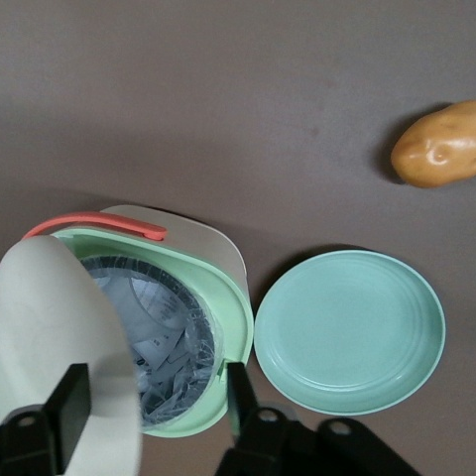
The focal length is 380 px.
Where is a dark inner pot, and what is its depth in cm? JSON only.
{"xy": [162, 342], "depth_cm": 29.2}
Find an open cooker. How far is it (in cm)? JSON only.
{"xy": [230, 288], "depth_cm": 27.1}
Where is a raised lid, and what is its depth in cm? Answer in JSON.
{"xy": [57, 338], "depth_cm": 17.2}
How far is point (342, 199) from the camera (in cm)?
40.0
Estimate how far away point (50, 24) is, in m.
0.400
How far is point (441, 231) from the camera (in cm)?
39.4
